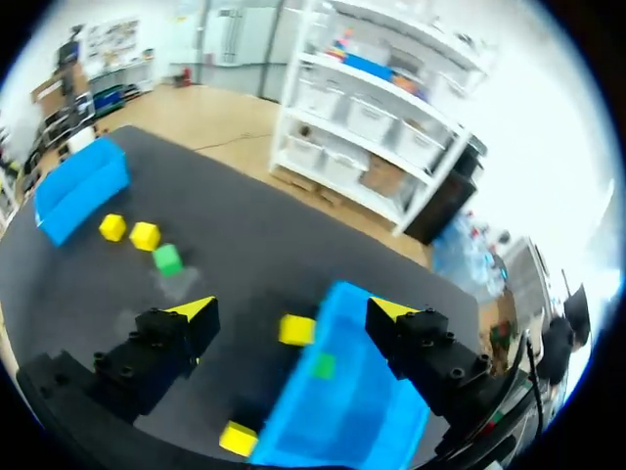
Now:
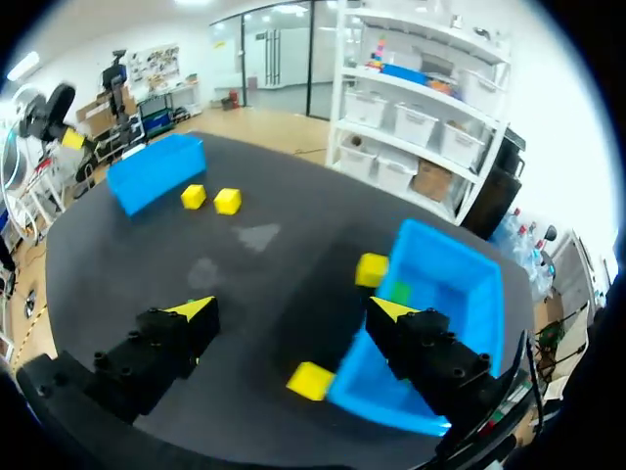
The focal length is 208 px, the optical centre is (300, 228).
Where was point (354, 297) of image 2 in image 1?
[276, 357]
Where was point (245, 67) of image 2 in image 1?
[203, 43]
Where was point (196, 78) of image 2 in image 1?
[152, 53]
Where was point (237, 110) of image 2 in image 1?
[188, 88]
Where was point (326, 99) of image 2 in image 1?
[280, 81]
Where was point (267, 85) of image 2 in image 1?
[223, 63]
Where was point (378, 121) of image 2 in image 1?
[330, 112]
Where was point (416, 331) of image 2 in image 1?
on the gripper
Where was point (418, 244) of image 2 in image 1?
[350, 303]
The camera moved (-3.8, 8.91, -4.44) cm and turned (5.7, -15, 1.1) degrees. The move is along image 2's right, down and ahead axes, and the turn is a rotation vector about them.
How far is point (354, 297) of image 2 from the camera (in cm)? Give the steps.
In image 1: (276, 357)
Lens distortion: too large to triangulate
Estimated depth ≈ 24.2 cm
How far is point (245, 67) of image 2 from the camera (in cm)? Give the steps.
In image 1: (203, 43)
Lens distortion: too large to triangulate
Estimated depth ≈ 302.0 cm
